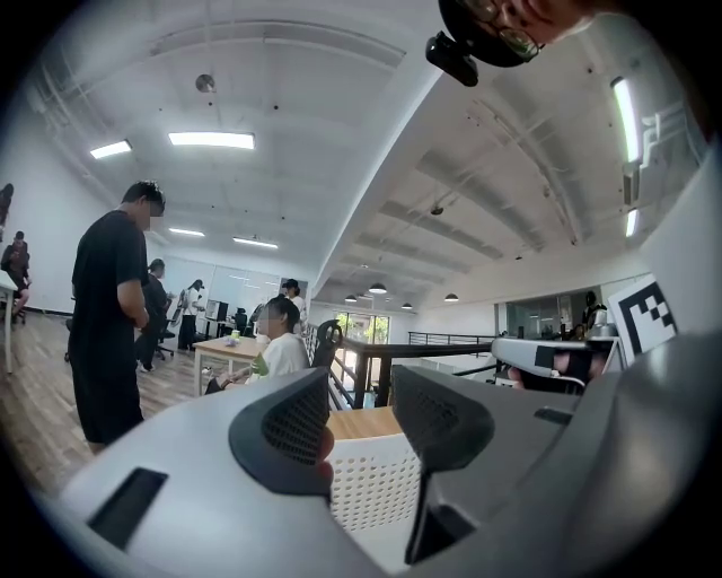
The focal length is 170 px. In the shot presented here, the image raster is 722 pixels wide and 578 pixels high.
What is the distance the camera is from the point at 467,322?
6182mm

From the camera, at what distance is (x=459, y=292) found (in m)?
6.793

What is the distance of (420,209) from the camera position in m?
3.726

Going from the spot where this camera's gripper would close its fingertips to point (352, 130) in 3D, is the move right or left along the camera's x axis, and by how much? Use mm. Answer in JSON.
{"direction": "left", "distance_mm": 113}

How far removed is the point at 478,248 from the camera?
4943mm

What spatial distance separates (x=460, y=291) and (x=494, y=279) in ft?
5.090

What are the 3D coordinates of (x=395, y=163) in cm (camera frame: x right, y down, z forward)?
(23.7, -80.4, 98.3)

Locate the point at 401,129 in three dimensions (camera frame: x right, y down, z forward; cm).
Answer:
(23.6, -88.5, 75.9)

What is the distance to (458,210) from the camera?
3.603 m

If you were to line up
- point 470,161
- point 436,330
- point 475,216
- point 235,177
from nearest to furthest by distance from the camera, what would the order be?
point 470,161 → point 235,177 → point 475,216 → point 436,330

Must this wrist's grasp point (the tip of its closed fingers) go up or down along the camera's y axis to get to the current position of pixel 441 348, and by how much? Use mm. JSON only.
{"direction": "down", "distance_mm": 452}

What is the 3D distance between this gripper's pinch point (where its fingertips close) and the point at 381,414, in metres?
0.759

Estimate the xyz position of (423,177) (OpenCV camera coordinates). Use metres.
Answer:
(1.204, -1.997, 2.796)

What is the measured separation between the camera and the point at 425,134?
750mm

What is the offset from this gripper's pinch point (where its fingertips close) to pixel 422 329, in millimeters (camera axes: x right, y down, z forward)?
(2868, 2046, 7280)

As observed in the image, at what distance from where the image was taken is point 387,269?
6901 mm

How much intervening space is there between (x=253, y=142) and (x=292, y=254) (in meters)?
4.363

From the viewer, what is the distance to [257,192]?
3255 mm

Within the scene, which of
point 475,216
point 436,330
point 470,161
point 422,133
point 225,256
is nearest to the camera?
point 422,133

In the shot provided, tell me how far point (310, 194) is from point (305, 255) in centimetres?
263.8

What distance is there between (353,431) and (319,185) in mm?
3711

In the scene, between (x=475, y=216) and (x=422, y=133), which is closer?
(x=422, y=133)

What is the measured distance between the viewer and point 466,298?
254.14 inches

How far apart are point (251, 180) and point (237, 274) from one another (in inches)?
122.10

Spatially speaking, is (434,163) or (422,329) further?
(422,329)

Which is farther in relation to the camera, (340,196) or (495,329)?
(495,329)

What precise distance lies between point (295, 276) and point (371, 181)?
4863 mm
